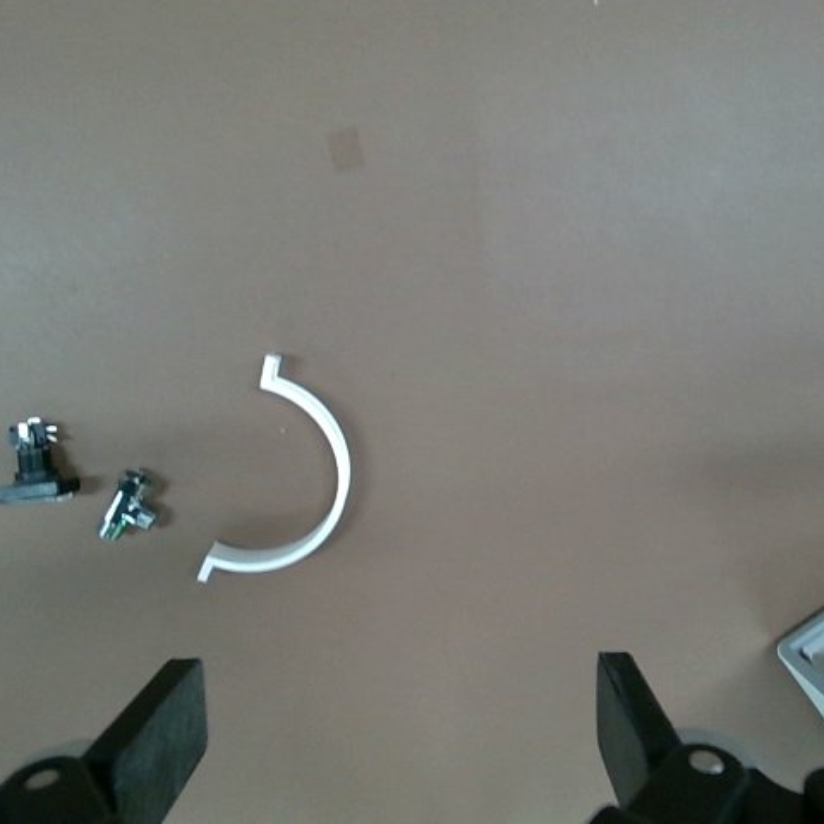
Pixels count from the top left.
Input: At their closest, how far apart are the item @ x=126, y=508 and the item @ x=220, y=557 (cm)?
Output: 4.9
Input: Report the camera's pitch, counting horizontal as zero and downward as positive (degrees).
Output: 79
